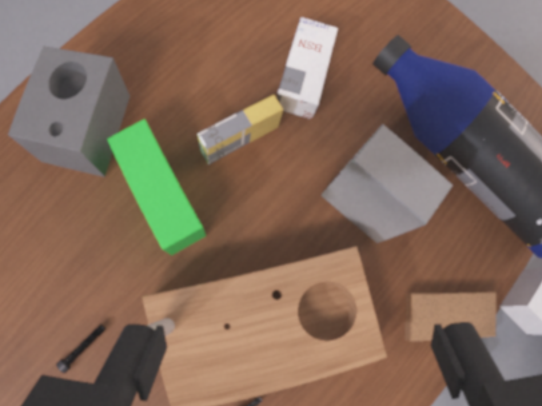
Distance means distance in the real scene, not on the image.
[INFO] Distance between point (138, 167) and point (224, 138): 0.06 meters
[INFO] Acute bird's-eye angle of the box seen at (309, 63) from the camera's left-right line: 75 deg
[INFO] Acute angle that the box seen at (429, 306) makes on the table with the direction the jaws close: 3 deg
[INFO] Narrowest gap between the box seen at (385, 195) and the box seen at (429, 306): 0.04 meters
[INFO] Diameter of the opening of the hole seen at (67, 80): 0.03 meters
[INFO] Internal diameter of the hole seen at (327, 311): 0.04 meters
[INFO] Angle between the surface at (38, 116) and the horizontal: 0 deg
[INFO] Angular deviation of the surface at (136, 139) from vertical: 90 deg
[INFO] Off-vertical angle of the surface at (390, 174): 90 deg
